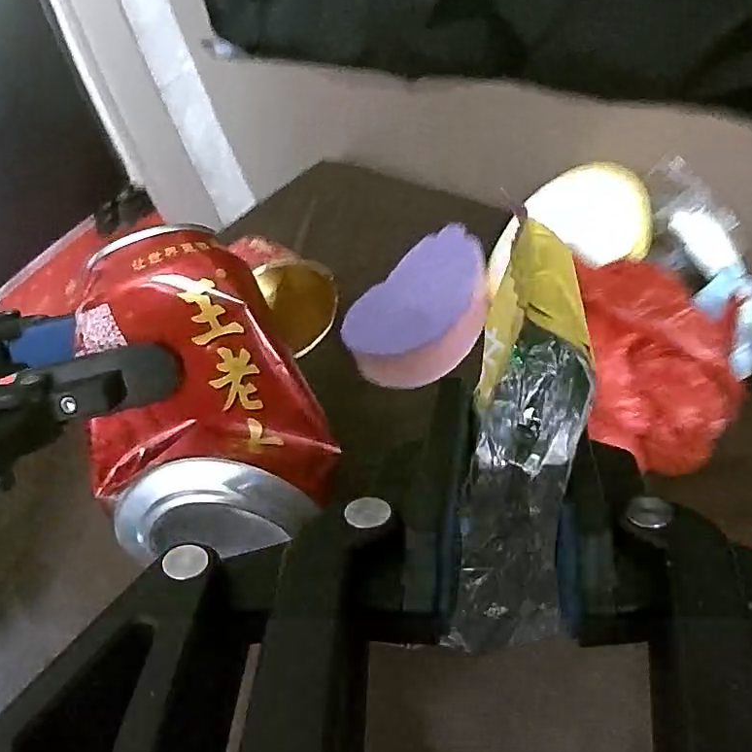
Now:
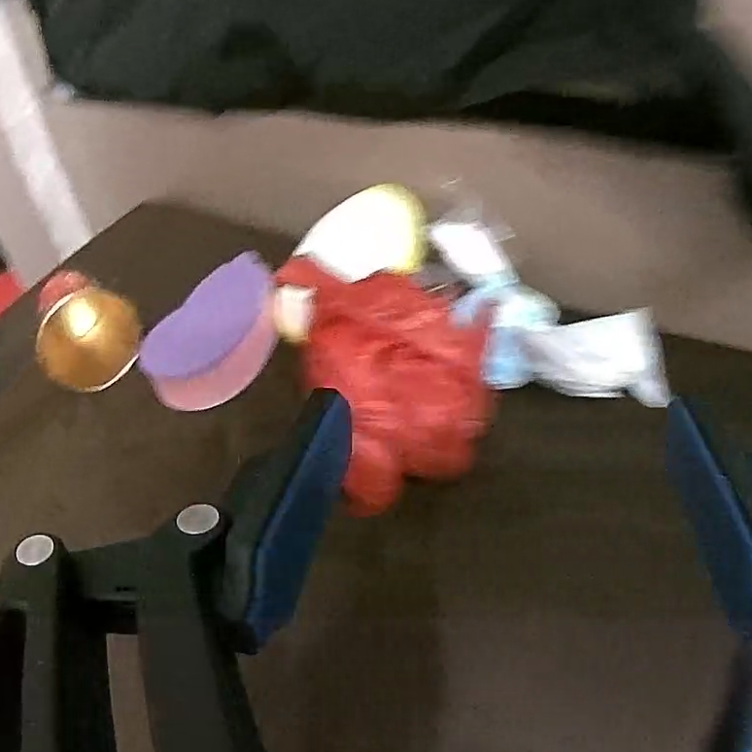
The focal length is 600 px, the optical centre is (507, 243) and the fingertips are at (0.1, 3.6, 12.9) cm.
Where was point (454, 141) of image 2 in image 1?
[684, 125]
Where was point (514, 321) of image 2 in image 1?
out of view
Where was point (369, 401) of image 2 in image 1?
[623, 398]
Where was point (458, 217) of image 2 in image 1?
[687, 203]
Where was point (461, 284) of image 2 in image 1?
[698, 276]
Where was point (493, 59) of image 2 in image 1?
[746, 49]
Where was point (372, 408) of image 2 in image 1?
[626, 406]
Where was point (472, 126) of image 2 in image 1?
[705, 112]
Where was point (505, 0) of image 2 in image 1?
out of view
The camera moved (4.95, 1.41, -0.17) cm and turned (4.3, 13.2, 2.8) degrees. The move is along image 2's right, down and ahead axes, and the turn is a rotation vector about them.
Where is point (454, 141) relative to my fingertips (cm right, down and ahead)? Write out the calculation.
Match in image 1: (684, 125)
Lens distortion: too large to triangulate
Depth ≈ 31.9 cm
Right of the camera = (x - centre x) * depth / focal length = (454 - 507) * 31.9 / 600 = -2.8 cm
Down from the camera = (y - centre y) * depth / focal length = (141 - 243) * 31.9 / 600 = -5.4 cm
From the fingertips = (right, down, depth) - fingertips = (-2.8, -5.4, 31.9) - (0.1, 3.6, 12.9) = (-2.9, -9.0, 19.0) cm
Between the fingers? no
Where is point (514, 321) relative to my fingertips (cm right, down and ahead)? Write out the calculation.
Match in image 1: out of view, so can't triangulate
Depth ≈ 27.8 cm
Right of the camera = (x - centre x) * depth / focal length = (514 - 507) * 27.8 / 600 = 0.3 cm
Down from the camera = (y - centre y) * depth / focal length = (321 - 243) * 27.8 / 600 = 3.6 cm
From the fingertips = (right, down, depth) - fingertips = (0.3, 3.6, 27.8) - (0.1, 3.6, 12.9) = (0.2, 0.0, 14.9) cm
Between the fingers? no
